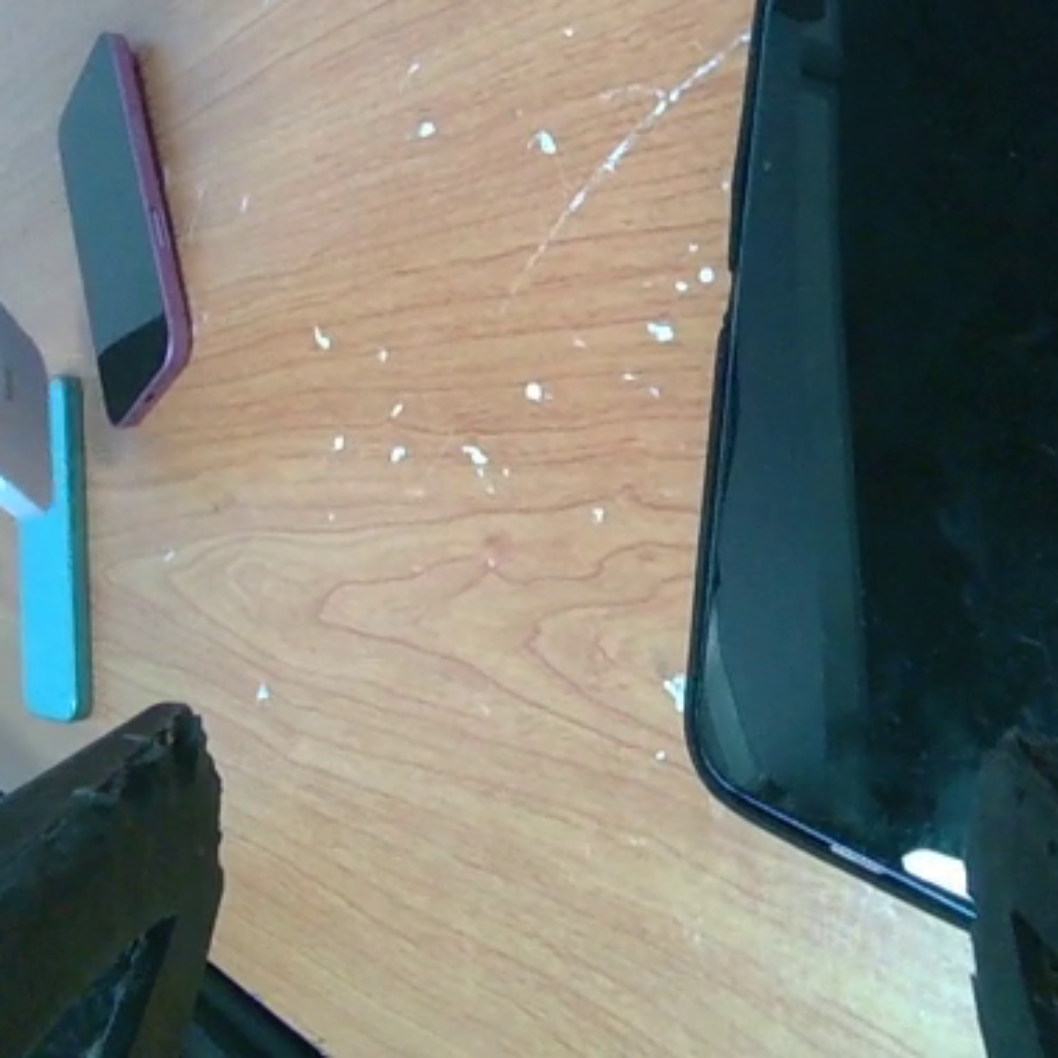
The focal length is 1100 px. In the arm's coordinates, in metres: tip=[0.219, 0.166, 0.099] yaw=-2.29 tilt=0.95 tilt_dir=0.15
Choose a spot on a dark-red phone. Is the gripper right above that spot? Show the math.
Dark-red phone: at (127, 252)
Where the gripper would land: (1029, 649)
Error right in the image ≈ -0.344 m
Error up in the image ≈ 0.106 m
Image right, in the arm's axes = (cos(yaw), sin(yaw)) = (cos(-2.29), sin(-2.29)) = (-0.659, -0.752)
Image up, in the arm's axes = (-sin(yaw), cos(yaw)) = (0.752, -0.659)
Move = error right × image right + error up × image up = -0.344 × (-0.659, -0.752) + 0.106 × (0.752, -0.659) = (0.306, 0.189) m
Target = tip + move = (0.219, 0.166) + (0.306, 0.189) = (0.525, 0.355) m
Distance to move = √(0.306² + 0.189²) = 0.360 m
Lined up (within 0.02 m)? 0.360 ≥ 0.02, so no
